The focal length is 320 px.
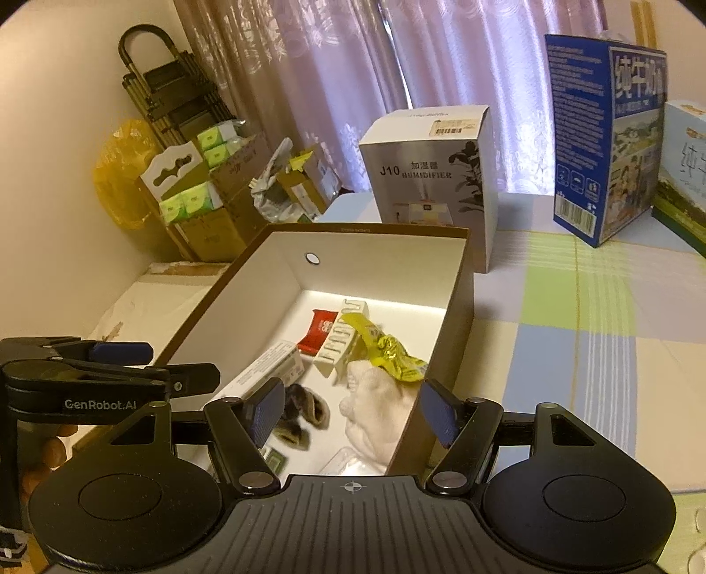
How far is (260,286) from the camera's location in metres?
0.38

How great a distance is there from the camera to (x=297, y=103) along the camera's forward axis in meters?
1.32

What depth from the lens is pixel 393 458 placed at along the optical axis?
15.7cm

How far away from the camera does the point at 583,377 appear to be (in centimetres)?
25.3

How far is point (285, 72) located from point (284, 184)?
722 mm

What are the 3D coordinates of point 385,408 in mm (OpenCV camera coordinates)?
(26, 83, 255)

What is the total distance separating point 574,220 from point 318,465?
0.43 meters

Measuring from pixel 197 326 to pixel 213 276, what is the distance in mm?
861

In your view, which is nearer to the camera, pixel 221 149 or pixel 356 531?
pixel 356 531

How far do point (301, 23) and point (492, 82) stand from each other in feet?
2.68

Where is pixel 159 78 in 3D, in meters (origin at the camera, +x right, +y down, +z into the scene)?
(-0.952, -1.111, 1.131)

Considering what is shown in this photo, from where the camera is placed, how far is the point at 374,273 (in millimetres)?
364

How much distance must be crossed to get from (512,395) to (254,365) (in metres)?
0.25

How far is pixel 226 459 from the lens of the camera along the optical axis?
0.204 feet

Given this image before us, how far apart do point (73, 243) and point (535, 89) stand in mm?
1945

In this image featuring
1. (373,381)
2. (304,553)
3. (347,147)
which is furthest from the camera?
(347,147)

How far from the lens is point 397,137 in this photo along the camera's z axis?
1.001ft

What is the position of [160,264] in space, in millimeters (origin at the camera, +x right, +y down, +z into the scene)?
(-889, -186, 1331)

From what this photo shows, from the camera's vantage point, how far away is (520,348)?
0.983 ft

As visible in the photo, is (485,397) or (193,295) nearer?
(485,397)

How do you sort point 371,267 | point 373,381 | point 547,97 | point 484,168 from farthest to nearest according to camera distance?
point 547,97, point 371,267, point 484,168, point 373,381

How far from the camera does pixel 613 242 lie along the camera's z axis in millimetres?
346

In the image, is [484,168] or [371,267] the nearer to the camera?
[484,168]
